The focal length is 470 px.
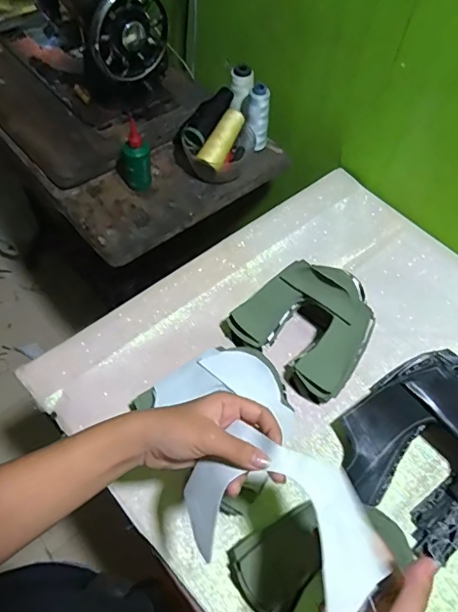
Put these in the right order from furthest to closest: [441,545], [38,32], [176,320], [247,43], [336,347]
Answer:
[38,32]
[247,43]
[176,320]
[336,347]
[441,545]

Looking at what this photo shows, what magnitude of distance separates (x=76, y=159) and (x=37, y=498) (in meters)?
0.59

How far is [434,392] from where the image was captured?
20.86 inches

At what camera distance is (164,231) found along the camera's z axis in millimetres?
757

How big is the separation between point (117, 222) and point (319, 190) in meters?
0.33

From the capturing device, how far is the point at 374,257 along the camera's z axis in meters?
0.73

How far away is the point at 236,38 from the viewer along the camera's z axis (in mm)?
852

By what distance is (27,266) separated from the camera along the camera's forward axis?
5.310ft

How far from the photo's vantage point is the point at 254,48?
0.83 meters

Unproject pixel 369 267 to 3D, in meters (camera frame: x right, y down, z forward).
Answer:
(0.215, -0.059, 0.723)

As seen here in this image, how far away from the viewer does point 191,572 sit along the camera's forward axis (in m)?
0.49

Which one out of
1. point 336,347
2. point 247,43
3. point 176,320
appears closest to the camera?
point 336,347

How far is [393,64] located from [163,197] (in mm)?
393

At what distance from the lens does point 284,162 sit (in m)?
0.86

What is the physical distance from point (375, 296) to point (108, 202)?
0.45 metres

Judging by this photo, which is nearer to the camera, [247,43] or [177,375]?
[177,375]

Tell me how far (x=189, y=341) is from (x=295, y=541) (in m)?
0.27

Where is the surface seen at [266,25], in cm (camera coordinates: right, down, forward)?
(6.4, -47.4, 79.9)

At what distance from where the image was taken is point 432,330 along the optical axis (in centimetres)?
66.5

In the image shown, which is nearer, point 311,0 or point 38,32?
point 311,0

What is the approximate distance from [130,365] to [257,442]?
0.28 m

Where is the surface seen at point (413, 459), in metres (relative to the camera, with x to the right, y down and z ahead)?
(0.218, 0.180, 0.557)

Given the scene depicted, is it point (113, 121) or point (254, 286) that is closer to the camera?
point (254, 286)
